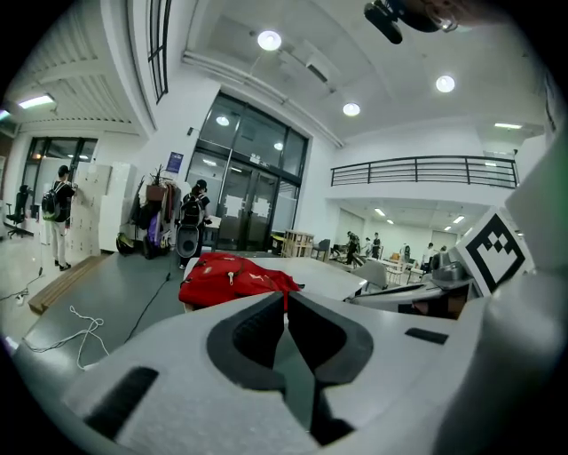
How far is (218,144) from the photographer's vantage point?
297.5cm

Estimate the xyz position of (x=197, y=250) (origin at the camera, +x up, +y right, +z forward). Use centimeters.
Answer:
(-36.2, -136.8, 189.8)

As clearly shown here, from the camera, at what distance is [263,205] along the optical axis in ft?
13.132

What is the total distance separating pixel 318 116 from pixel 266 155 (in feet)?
7.968

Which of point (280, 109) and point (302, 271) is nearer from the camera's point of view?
point (302, 271)

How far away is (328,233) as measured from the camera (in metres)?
5.415

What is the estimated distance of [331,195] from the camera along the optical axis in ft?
16.039

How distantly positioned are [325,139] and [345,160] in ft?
3.818

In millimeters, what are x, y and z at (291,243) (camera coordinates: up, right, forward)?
(-395, 180, 3157)

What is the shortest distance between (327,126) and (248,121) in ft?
9.604

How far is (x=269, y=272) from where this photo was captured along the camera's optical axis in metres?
0.717

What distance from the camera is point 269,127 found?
3755mm

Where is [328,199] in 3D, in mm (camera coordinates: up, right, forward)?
(1109, 1788, 5141)

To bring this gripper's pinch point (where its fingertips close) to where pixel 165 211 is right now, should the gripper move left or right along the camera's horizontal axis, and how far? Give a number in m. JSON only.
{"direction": "left", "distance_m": 2.258}

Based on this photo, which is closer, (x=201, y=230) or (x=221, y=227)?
(x=201, y=230)

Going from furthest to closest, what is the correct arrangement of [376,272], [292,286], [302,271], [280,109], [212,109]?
[280,109]
[212,109]
[376,272]
[302,271]
[292,286]

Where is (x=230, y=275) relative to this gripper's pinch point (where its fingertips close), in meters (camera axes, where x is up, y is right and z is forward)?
(-0.102, -0.179, 0.289)

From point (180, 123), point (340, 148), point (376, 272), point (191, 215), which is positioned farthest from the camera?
point (340, 148)

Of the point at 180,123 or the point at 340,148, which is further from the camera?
the point at 340,148

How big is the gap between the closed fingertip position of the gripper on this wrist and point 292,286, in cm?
56.5

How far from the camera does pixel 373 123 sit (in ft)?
11.259

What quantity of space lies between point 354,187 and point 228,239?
437.5 centimetres

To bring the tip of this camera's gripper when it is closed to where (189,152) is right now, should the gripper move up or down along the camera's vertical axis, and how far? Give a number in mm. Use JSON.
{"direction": "up", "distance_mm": 1725}

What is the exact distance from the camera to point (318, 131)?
174.96 inches

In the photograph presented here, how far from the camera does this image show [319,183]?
4.790 metres

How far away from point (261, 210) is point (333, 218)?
124.02 inches

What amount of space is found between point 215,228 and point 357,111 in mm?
5035
